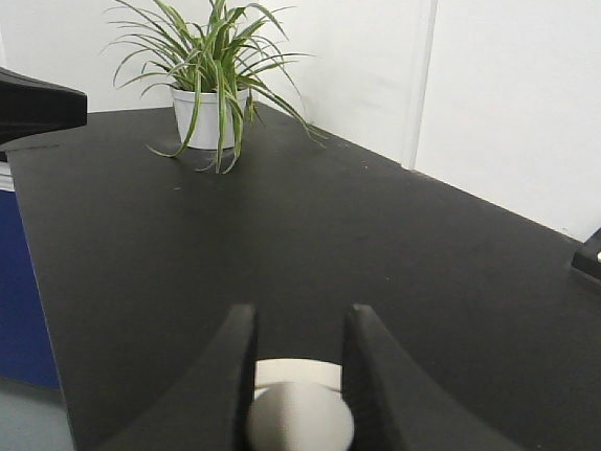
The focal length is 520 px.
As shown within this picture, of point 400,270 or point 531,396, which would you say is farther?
point 400,270

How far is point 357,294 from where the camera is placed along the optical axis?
25.17 inches

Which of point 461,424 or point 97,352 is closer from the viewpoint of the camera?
point 461,424

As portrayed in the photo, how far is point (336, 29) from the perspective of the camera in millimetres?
1245

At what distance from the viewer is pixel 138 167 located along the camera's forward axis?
3.375ft

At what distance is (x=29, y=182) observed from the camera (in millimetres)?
934

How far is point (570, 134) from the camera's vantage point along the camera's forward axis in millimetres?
783

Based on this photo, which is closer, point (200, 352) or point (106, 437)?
point (106, 437)

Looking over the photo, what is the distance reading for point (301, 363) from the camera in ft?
0.792

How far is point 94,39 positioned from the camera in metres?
1.358

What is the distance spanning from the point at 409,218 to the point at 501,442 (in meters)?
0.799

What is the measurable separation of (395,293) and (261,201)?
1.109ft

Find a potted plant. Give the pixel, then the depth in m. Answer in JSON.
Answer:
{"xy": [206, 87], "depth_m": 1.120}

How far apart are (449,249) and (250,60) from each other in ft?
2.938

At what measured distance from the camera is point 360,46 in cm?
117.9

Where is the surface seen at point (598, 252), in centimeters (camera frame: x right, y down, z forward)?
(39.5, 3.6, 69.8)

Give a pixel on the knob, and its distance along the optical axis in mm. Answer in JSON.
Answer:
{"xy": [298, 432], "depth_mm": 91}

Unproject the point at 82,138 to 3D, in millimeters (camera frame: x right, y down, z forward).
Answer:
(-499, -199, 1191)

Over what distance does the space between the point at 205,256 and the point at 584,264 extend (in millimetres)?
510
